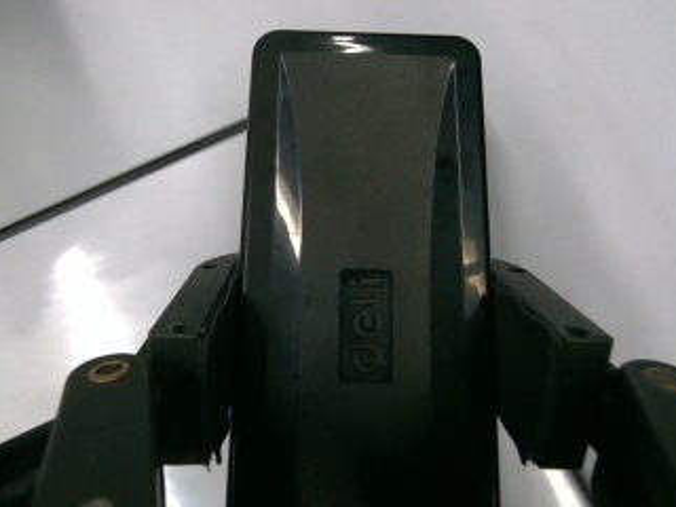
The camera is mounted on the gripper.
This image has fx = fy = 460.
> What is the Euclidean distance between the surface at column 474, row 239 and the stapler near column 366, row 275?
They're about 2.0 centimetres apart.
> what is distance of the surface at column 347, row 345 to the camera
Maybe 7.5 centimetres.
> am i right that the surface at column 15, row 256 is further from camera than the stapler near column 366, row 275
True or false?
true
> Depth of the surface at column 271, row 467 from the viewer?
The depth is 7.2 centimetres.
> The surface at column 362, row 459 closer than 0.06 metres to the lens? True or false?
false
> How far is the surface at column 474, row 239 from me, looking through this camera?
Somewhere near 8.1 centimetres.
